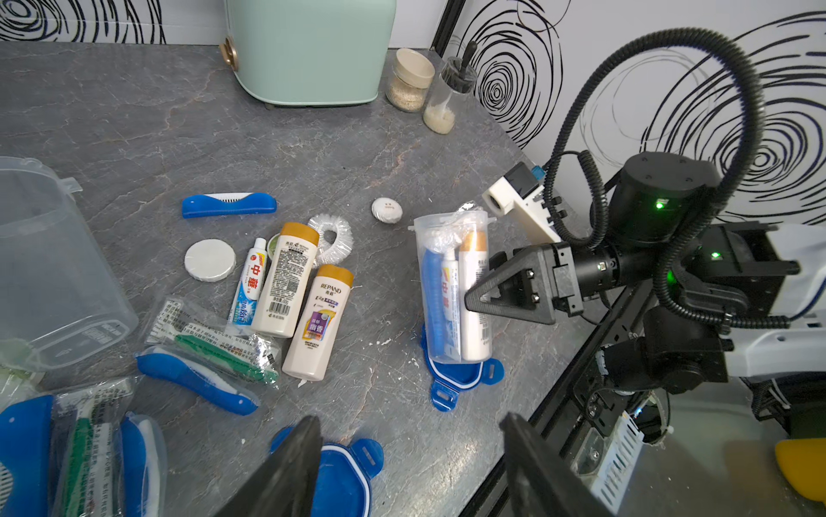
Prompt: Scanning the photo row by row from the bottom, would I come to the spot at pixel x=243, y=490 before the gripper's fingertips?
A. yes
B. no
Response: A

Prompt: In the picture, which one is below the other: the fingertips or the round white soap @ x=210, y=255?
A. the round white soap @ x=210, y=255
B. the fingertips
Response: B

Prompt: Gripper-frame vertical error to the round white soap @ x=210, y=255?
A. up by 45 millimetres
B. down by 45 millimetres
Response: B

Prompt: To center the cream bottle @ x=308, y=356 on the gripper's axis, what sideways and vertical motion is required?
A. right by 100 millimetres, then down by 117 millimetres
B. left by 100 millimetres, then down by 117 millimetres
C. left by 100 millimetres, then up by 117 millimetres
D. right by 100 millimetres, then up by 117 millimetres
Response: B

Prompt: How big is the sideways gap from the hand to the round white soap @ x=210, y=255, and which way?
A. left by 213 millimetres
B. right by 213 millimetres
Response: A

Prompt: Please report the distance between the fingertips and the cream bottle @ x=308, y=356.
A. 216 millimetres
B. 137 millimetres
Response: A

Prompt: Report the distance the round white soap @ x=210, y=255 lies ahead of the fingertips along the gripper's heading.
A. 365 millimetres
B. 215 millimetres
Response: B

